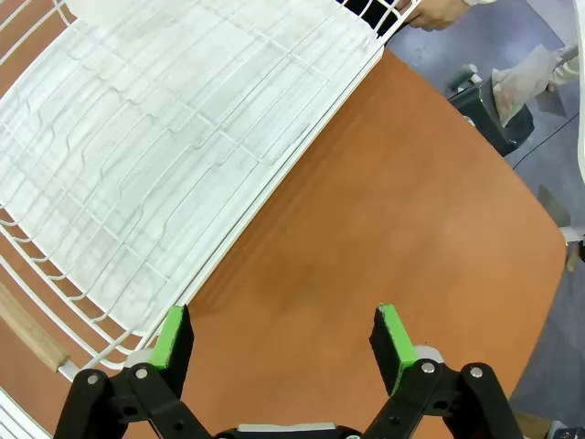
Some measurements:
<question>What's the camera's distance to the table at 411,230 (cm)?</question>
<answer>31.5 cm</answer>
<question>Work out which of the spot at pixel 32,242 and the spot at pixel 491,380 is closer to the camera.</question>
<answer>the spot at pixel 491,380</answer>
<question>Q: distance between the spot at pixel 150,137 and the table at 411,230 (cm)?</question>
<answer>26.8 cm</answer>
